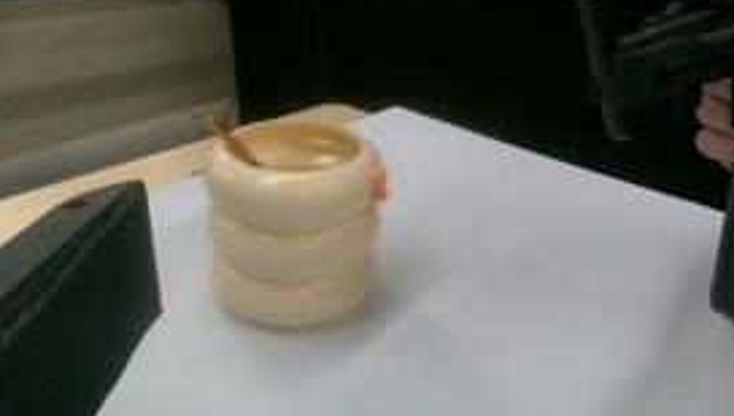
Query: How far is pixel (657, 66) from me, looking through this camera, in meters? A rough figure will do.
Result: 0.24 m
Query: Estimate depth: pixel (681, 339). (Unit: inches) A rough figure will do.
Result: 14 in
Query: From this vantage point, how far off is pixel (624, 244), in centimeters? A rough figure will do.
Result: 46 cm
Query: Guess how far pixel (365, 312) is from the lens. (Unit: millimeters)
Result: 367 mm
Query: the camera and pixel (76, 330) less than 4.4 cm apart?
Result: no
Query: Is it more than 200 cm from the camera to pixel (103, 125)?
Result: no
